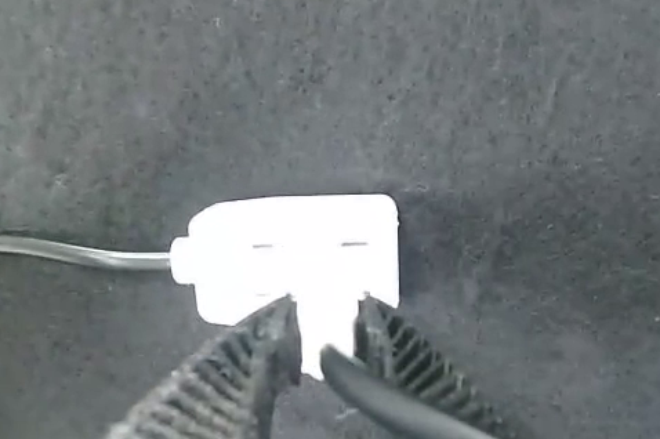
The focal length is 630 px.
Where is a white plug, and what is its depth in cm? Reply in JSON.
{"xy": [319, 250], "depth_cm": 13.7}
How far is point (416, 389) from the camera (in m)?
0.102
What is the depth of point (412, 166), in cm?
15.4
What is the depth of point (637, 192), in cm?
15.1
